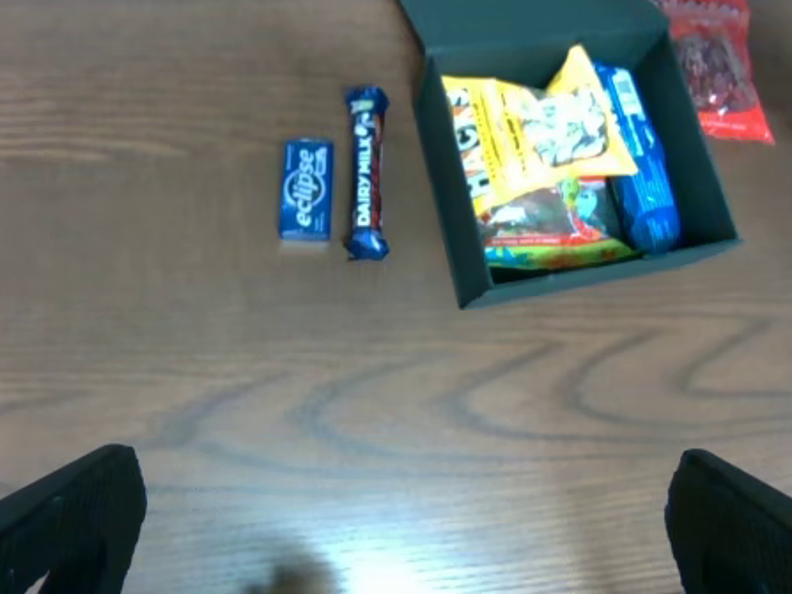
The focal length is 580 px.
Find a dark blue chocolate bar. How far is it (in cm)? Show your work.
Location: (367, 100)
Opposite edges: (366, 85), (366, 257)
Apparent size = 257 - 85 = 172 px
True size: about 14.3 cm
Distance = focal length * true size / apparent size = 580 * 14.3 / 172 = 48.2 cm
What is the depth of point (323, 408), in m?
0.43
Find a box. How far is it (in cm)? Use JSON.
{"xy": [500, 9], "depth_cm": 45.8}
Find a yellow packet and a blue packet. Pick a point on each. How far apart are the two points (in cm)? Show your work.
Yellow packet: pixel (535, 135), depth: about 44.3 cm
Blue packet: pixel (647, 204), depth: about 45.6 cm
Gap in the image plane: about 10.5 cm
Depth gap = 45.6 - 44.3 = 1.3 cm
Distance = sqrt(gap in the image plane^2 + depth gap^2) = sqrt(10.5^2 + 1.3^2) = 10.6 cm
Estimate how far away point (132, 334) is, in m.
0.43
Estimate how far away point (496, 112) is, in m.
0.44
